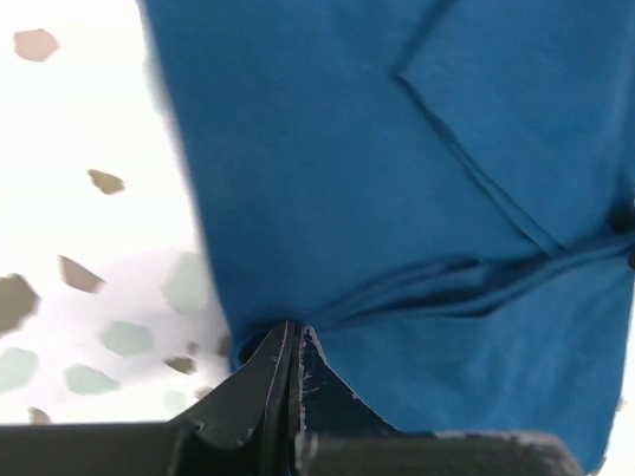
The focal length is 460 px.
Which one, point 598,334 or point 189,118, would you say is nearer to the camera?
point 189,118

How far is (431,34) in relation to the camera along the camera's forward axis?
0.140m

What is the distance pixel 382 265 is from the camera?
157 millimetres

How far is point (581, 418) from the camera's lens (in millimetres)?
255

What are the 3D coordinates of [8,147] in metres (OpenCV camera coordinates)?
(-0.076, -0.022, 0.114)

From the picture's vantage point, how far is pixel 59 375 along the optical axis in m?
0.136

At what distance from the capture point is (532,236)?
18.3 cm

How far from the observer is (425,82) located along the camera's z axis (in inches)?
5.63

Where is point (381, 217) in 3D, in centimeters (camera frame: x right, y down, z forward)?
(2.1, -0.6, 15.2)

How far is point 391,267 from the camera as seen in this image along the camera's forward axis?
159mm

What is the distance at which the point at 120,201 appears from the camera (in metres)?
0.129

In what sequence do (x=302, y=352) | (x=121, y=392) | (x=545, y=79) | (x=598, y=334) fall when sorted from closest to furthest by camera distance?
(x=302, y=352) < (x=121, y=392) < (x=545, y=79) < (x=598, y=334)

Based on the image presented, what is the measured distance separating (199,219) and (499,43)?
0.114 metres

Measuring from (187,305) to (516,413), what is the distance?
0.174 metres

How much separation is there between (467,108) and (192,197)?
3.69 inches

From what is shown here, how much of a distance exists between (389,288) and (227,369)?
0.210 feet

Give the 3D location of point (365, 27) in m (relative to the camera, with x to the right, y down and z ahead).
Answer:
(0.014, -0.060, 0.133)

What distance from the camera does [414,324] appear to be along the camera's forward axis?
167 millimetres

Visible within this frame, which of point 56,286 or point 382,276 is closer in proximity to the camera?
point 56,286

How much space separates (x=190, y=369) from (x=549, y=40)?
0.559ft

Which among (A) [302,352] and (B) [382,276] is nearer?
(A) [302,352]

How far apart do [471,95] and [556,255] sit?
0.274ft

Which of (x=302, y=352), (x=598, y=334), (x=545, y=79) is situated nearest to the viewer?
(x=302, y=352)
